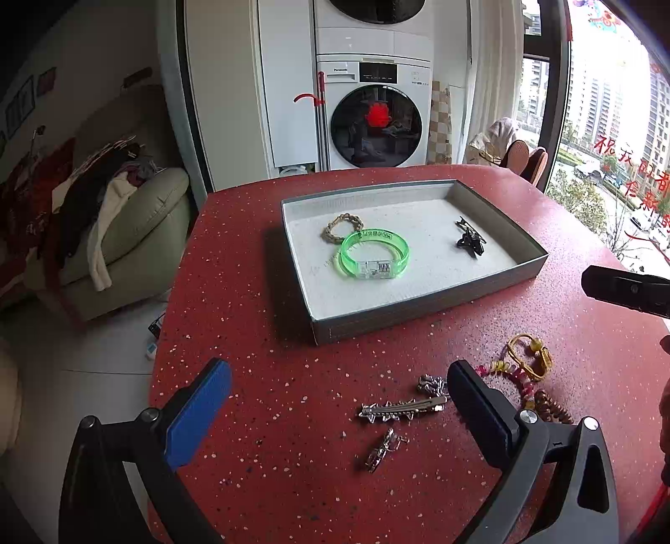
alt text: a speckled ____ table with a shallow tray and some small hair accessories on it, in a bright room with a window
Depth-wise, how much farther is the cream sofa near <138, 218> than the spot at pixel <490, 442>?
23.0 inches.
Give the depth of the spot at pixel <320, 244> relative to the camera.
12.1 inches.
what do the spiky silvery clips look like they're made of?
shiny metal
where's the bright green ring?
the green ring is in the shallow tray on the table.
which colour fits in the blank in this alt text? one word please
red
